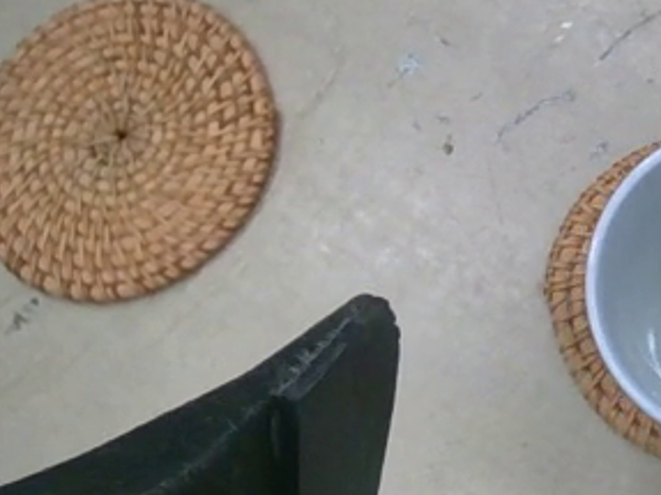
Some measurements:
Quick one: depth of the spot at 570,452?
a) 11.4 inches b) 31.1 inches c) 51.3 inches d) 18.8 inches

a)

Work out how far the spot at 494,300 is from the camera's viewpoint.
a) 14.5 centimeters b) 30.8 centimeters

b)

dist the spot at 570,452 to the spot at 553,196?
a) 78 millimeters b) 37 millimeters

a)

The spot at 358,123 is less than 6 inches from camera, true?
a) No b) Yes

a)

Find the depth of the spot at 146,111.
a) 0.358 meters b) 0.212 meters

a)

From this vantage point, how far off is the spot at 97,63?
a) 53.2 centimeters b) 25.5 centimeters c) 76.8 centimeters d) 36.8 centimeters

d)

